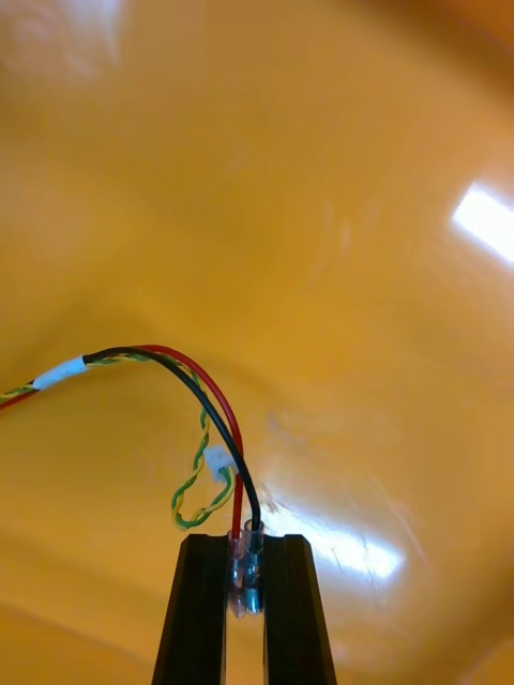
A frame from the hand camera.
**Question:** Depth to the surface at x=390, y=470, please. [cm] Return JSON.
**Answer:** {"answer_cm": 16}

**Question:** hey which is further back, the surface at x=313, y=336 or the surface at x=229, y=120
Return JSON.
**Answer:** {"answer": "surface at x=313, y=336"}

**Question:** Depth of the surface at x=118, y=330 from the viewer? [cm] Return JSON.
**Answer:** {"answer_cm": 14}

